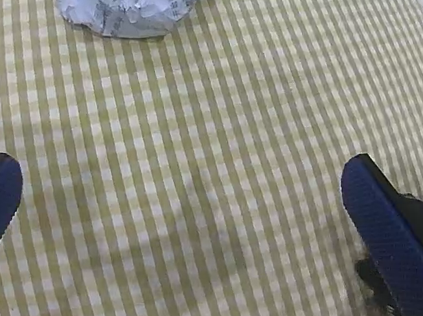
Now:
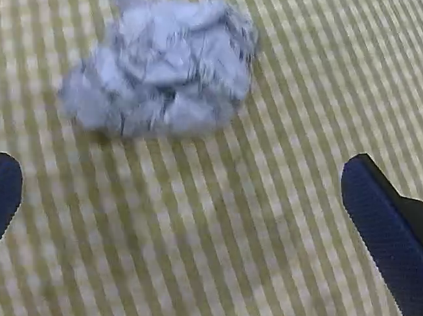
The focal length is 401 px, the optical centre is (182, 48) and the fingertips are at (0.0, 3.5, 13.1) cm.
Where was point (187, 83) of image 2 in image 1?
out of view
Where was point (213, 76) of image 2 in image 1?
out of view
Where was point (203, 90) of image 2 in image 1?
out of view
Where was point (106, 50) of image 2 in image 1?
out of view
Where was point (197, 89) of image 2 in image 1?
out of view
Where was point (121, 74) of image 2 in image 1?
out of view
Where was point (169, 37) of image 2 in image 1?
out of view
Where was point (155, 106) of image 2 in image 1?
[130, 0]
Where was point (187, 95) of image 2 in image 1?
out of view
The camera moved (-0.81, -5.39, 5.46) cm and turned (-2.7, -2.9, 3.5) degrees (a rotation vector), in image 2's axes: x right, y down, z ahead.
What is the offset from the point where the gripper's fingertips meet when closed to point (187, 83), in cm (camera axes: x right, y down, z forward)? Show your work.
Match in image 1: out of view, so can't triangulate
Depth by eye ≈ 14.2 cm
Right of the camera = (x - centre x) × depth / focal length = (187 - 182) × 14.2 / 401 = 0.2 cm
Down from the camera = (y - centre y) × depth / focal length = (83 - 48) × 14.2 / 401 = 1.2 cm
Offset = (right, down, depth) - fingertips = (0.2, 1.2, 14.2) - (0.0, 3.5, 13.1) = (0.2, -2.3, 1.1) cm
Would closing now pinch that exact spot? no
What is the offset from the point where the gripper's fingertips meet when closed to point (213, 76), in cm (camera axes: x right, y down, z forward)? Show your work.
Match in image 1: out of view, so can't triangulate
Depth by eye ≈ 14.3 cm
Right of the camera = (x - centre x) × depth / focal length = (213 - 182) × 14.3 / 401 = 1.1 cm
Down from the camera = (y - centre y) × depth / focal length = (76 - 48) × 14.3 / 401 = 1.0 cm
Offset = (right, down, depth) - fingertips = (1.1, 1.0, 14.3) - (0.0, 3.5, 13.1) = (1.1, -2.5, 1.2) cm
Would closing now pinch that exact spot? no
